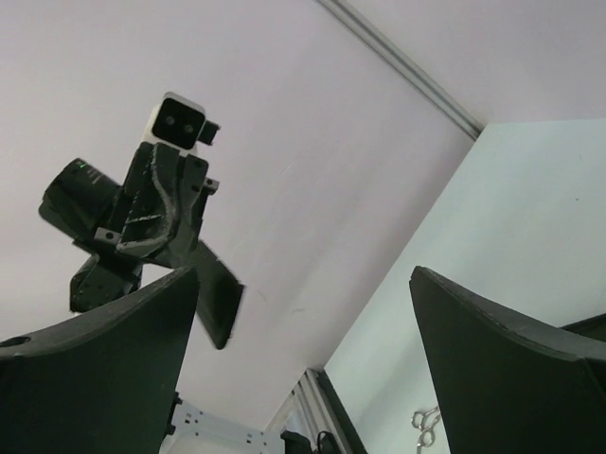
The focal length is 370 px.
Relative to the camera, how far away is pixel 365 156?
2.816ft

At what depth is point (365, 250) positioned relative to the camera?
2.998 feet

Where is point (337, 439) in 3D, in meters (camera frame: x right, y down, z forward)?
(0.060, 0.421, 0.735)

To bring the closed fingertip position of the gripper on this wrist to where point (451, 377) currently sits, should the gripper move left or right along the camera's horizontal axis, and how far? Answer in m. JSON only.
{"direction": "right", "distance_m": 0.044}

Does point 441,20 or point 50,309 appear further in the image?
point 50,309

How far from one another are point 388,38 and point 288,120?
276 millimetres

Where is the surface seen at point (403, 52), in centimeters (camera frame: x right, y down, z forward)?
(20.9, -38.4, 79.7)

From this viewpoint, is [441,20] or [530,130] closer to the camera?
[441,20]

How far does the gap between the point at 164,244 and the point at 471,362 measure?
21.9 cm

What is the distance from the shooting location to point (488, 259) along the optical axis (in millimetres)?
659

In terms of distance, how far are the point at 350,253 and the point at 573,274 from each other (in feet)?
1.56

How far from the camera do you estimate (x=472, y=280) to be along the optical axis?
0.66 m

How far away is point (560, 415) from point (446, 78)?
85.1 cm

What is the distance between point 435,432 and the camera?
56.6 cm

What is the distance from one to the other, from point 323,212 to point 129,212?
22.78 inches

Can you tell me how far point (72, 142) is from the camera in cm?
70.9

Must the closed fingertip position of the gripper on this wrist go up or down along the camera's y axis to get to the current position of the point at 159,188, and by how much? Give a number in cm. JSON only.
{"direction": "up", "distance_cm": 4.9}

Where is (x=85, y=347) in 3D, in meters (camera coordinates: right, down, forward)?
(-0.045, 0.024, 0.074)

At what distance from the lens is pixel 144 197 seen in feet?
1.03

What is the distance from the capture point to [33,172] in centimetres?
70.5

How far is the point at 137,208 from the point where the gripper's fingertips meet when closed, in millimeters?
214

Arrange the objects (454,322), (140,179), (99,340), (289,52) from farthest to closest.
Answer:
(289,52) → (140,179) → (454,322) → (99,340)

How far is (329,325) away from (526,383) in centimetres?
89.3

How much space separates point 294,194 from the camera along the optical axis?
84.0 cm

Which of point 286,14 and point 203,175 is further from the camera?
point 286,14

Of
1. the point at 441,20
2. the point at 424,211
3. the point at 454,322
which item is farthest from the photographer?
the point at 424,211

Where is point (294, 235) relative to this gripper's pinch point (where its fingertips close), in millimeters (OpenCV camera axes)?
(-30, -2, 712)
